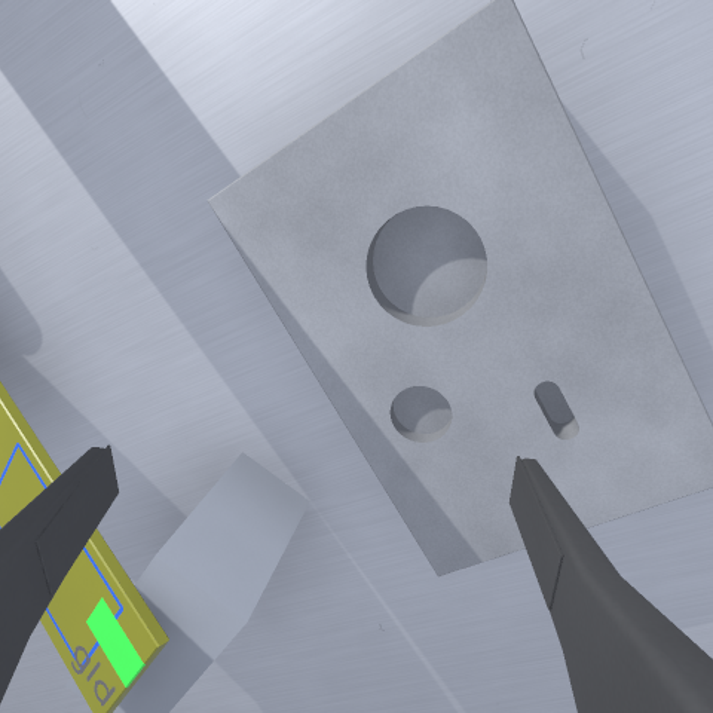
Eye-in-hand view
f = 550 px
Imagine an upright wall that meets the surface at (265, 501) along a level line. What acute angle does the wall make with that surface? 0 degrees.
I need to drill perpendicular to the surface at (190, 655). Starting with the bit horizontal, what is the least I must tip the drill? 90 degrees.
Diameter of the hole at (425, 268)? 3 cm.
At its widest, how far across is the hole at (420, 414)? 2 cm.
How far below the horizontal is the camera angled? 67 degrees.
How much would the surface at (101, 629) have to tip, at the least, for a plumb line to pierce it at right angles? 22 degrees.
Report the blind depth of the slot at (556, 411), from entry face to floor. 1 cm.
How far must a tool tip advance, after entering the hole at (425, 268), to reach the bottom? 1 cm.
